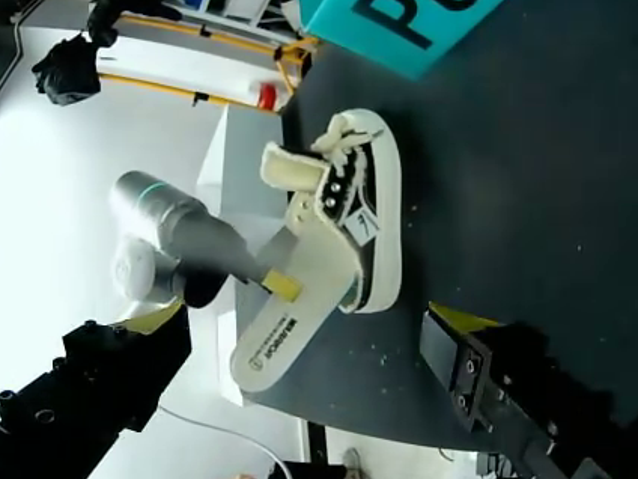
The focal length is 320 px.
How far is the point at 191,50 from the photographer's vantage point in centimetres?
187.5

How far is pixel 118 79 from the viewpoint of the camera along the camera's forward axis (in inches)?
50.47

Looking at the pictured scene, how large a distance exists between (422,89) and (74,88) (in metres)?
1.628

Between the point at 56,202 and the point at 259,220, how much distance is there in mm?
1554

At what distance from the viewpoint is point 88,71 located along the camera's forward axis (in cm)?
109.2

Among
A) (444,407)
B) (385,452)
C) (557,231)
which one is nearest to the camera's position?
(557,231)

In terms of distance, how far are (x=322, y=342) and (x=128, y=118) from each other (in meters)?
1.956

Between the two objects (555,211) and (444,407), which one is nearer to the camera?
(555,211)

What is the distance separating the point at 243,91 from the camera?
2.231 m

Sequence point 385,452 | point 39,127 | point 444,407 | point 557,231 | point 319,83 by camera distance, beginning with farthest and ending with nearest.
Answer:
1. point 39,127
2. point 385,452
3. point 319,83
4. point 444,407
5. point 557,231

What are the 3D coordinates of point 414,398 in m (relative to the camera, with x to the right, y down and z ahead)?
(0.103, 0.174, 0.302)

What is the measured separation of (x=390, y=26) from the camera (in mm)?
262

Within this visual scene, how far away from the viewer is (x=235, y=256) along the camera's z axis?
388mm

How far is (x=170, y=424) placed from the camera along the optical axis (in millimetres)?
1343

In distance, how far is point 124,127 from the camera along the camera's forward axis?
1652 mm

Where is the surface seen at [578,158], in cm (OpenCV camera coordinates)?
(19.9, -5.3, 17.6)

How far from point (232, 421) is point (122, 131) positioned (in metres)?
1.848

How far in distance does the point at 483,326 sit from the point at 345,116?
1.106ft

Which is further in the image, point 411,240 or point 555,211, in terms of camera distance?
point 411,240

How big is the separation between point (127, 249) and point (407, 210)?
1.355 ft

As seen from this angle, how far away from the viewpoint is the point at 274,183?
372mm

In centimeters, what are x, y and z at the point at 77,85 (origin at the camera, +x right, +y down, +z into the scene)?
(-119.6, -71.8, 108.9)

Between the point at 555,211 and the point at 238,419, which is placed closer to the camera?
the point at 555,211
